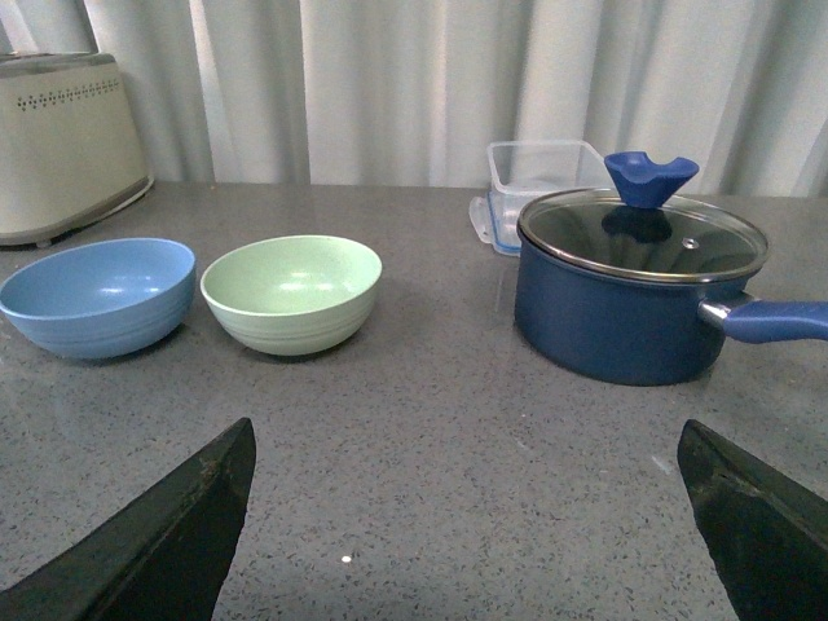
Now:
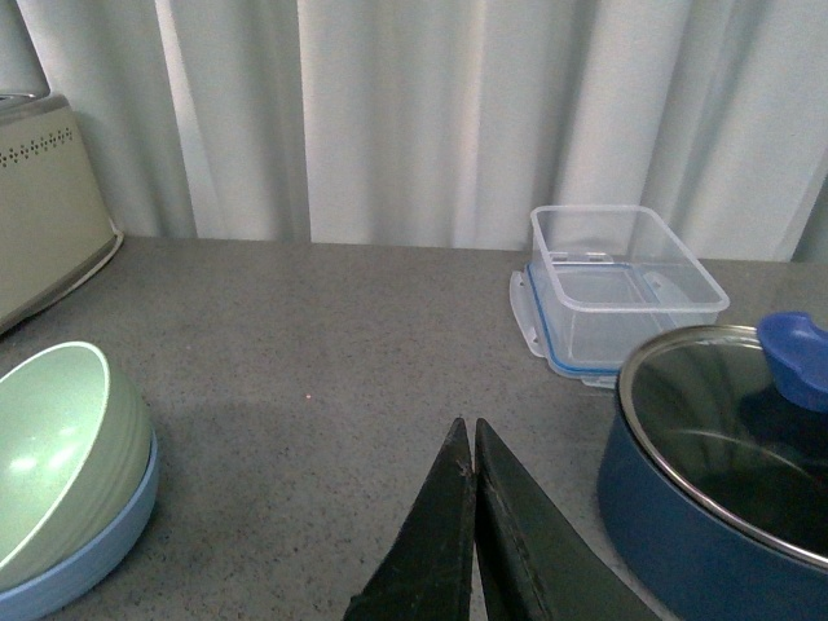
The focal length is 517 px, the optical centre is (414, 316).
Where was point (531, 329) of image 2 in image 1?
[482, 227]
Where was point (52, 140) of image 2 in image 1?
[101, 87]
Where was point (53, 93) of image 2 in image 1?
[102, 53]
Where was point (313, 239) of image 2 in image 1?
[312, 182]
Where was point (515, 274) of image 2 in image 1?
[475, 198]
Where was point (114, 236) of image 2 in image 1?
[147, 177]
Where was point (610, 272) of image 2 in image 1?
hidden
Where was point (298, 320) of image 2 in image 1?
[297, 228]
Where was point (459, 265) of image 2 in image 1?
[433, 197]
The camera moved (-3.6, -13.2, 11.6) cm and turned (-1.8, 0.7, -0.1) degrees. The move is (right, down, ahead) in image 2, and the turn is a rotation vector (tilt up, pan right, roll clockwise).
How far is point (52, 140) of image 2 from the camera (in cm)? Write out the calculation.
In image 1: (101, 87)
Lens distortion: small
With the camera's turn undone = (101, 87) rotated by (1.8, -0.7, 0.1) degrees = (88, 65)
Disparity in y = 65 − 140 = -75 px
Pixels from centre = 65 − 316 = -251 px
Depth = (focal length × move down − pixels from centre × move ahead) / disparity = (517 × (-13.2) − (-251) × 11.6) / (-75) = (-6824.4 − (-2911.6)) / (-75) = -3912.8 / (-75) = 52.2 cm
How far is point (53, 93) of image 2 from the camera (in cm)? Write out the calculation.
In image 1: (102, 53)
Lens distortion: small
With the camera's turn undone = (102, 53) rotated by (1.8, -0.7, 0.1) degrees = (88, 30)
Disparity in y = 30 − 93 = -63 px
Pixels from centre = 30 − 316 = -286 px
Depth = (focal length × move down − pixels from centre × move ahead) / disparity = (517 × (-13.2) − (-286) × 11.6) / (-63) = (-6824.4 − (-3317.6)) / (-63) = -3506.8 / (-63) = 55.7 cm
